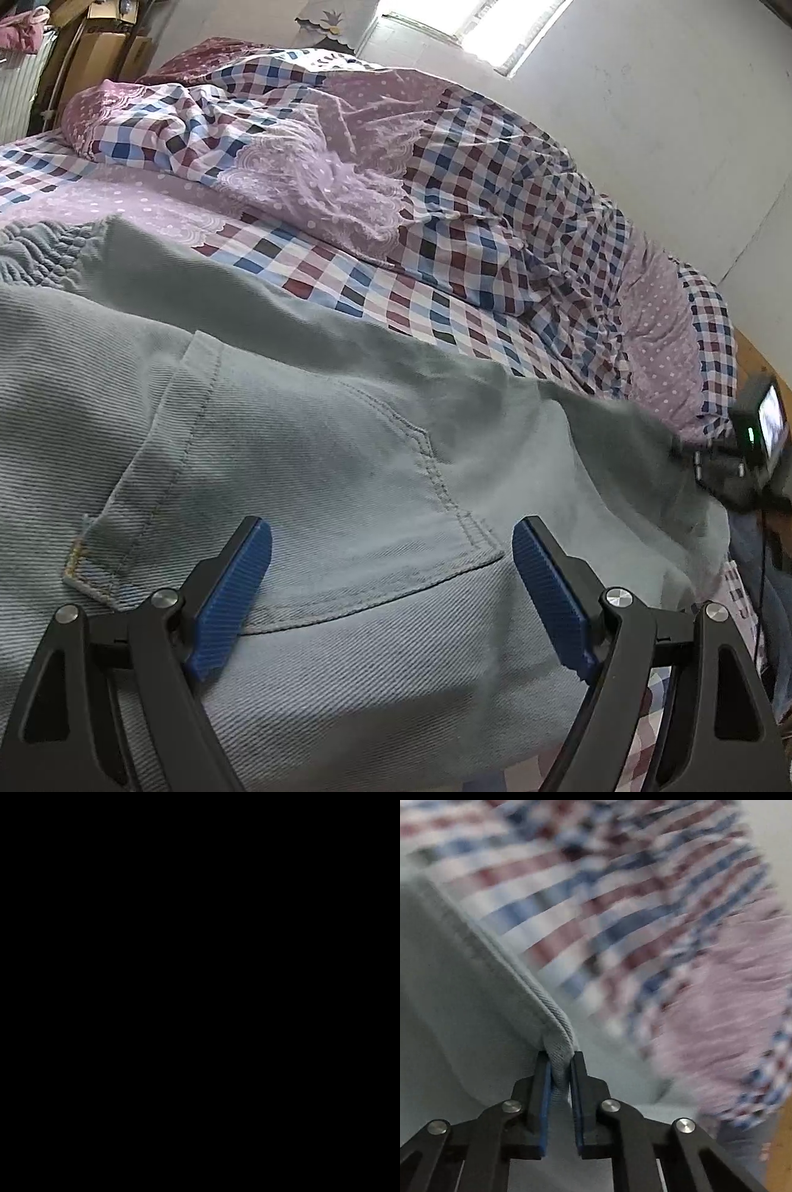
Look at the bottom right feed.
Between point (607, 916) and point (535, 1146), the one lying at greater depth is point (607, 916).
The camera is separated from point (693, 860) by 42.7 cm.
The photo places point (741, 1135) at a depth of 46.6 cm.
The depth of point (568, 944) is 28.5 cm.
